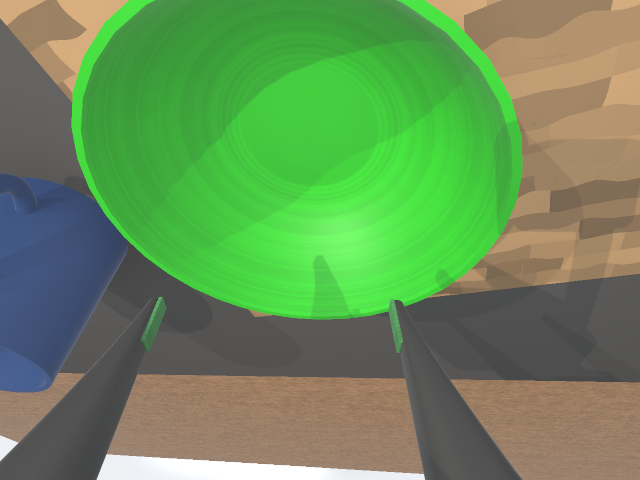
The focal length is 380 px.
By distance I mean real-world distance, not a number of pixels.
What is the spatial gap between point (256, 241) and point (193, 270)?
3.7cm

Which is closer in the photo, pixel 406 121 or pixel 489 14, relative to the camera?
pixel 489 14

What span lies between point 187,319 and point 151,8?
28.0cm

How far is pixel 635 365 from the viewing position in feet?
1.07

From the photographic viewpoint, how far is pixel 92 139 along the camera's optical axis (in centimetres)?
13.6

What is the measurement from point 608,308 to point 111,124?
324mm

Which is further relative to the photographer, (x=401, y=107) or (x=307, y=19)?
(x=401, y=107)

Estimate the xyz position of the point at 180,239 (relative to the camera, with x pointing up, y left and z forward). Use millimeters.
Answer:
(0, 69, 190)

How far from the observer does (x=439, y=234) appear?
0.18 meters

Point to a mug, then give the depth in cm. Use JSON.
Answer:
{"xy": [49, 276], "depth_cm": 20.3}

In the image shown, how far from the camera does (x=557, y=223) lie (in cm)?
21.6

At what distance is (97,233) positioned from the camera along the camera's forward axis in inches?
9.23

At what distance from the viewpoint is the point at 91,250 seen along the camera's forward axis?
0.750 ft

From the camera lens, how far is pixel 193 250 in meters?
0.19

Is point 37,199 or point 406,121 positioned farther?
point 37,199

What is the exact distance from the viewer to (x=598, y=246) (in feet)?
0.74

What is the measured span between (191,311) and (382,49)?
26.4cm

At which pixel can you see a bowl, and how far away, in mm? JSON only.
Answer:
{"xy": [298, 148], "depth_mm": 190}

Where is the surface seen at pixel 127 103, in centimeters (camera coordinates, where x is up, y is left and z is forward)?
(5.1, 7.2, 14.2)
